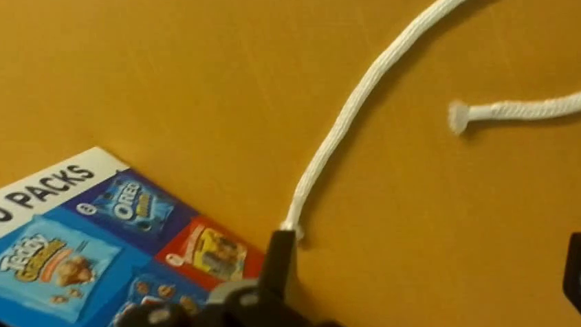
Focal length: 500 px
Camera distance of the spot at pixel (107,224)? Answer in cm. 41.3
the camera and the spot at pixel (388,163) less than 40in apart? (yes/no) yes
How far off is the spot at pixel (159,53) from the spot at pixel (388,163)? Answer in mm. 238
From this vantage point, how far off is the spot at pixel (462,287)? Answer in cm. 47.7
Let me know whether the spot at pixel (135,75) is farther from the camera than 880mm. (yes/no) no
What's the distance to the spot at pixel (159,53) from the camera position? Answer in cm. 48.8
